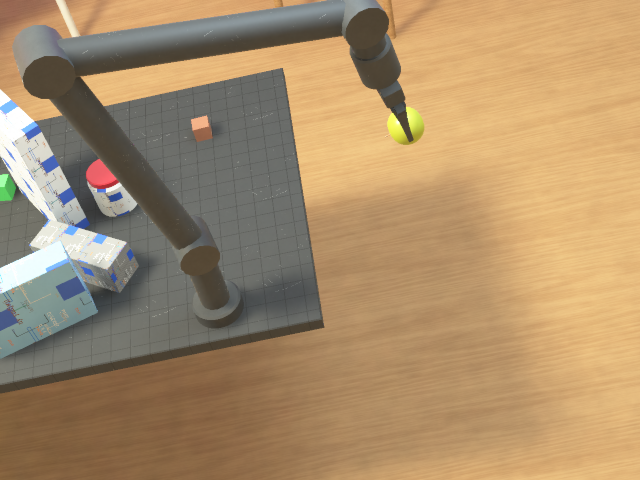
Quick check: how far is the box at [36, 166] from the jar at [108, 191] (feet)? I get 0.5ft.
Quick check: how far is the spot at pixel [205, 310] from the cube at [201, 128] (feet)? I get 1.6ft.
Quick check: how far is the spot at pixel [223, 288] from the spot at pixel [550, 265] (feet)? I get 3.7ft.
Quick check: how far is the spot at pixel [561, 381] from the spot at pixel [352, 401] (feet)? I get 1.7ft.
Quick check: how far is the spot at pixel [298, 296] from the spot at pixel [42, 124] (feet)? I get 2.7ft.
Work out how far the box at [36, 166] is from the camera's viewpoint. (in feet) Its depth is about 6.4ft.
whats closer to the camera the cube at [201, 128] or the spot at pixel [298, 296] Looks like the spot at pixel [298, 296].
